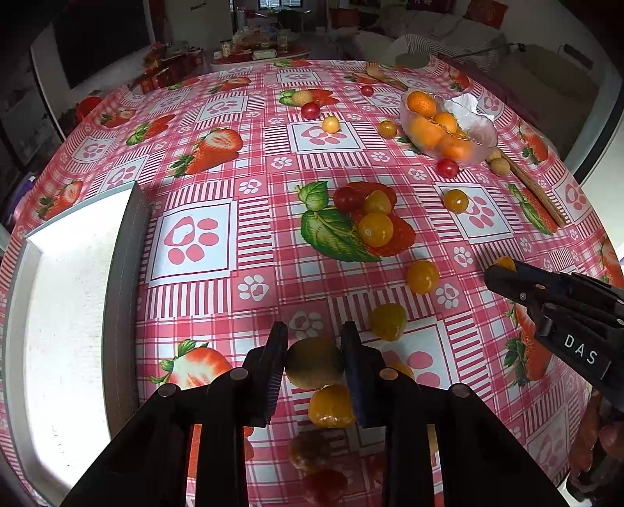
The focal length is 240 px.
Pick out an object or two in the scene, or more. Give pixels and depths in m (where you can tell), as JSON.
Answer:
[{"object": "brownish-green fruit", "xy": [314, 362], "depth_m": 0.101}, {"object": "yellow tomato", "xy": [387, 322], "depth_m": 0.123}, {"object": "white tray", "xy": [70, 312]}, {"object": "strawberry-print tablecloth", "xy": [257, 249], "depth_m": 0.162}, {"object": "orange fruit", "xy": [456, 149], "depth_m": 0.187}]

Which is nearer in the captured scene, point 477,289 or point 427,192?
point 477,289

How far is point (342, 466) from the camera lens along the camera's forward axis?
0.098 meters

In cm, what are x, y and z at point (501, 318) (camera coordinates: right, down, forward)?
(14.2, 3.9, 13.9)

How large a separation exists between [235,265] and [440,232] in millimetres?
158

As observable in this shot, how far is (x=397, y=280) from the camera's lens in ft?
0.502

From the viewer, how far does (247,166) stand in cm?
20.6

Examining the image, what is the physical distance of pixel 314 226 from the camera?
6.78 inches

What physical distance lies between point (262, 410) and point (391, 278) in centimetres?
11.7

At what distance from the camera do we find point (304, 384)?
102mm

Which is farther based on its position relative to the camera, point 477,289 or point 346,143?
point 346,143

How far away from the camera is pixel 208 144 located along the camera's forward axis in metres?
0.226

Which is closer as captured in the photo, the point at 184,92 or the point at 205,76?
the point at 184,92

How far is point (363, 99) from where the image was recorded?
29.5 centimetres

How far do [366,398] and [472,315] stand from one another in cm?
11.7

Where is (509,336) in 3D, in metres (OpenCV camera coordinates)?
(0.147, 0.053, 0.131)

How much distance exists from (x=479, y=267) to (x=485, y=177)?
14.2cm

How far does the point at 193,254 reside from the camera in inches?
6.25
